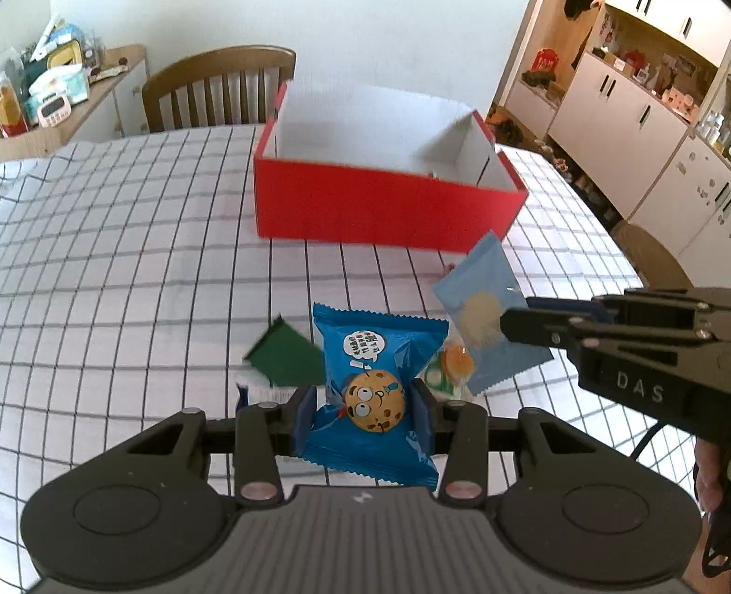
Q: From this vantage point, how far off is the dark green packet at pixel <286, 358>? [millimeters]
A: approx. 283 millimeters
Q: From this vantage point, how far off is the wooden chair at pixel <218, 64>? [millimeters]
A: approx. 719 millimeters
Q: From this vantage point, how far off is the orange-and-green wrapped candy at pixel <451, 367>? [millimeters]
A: approx. 268 millimeters
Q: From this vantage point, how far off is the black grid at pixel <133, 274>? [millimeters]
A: approx. 314 millimeters
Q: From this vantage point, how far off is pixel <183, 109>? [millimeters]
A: approx. 758 millimeters
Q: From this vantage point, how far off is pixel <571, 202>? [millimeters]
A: approx. 553 millimeters
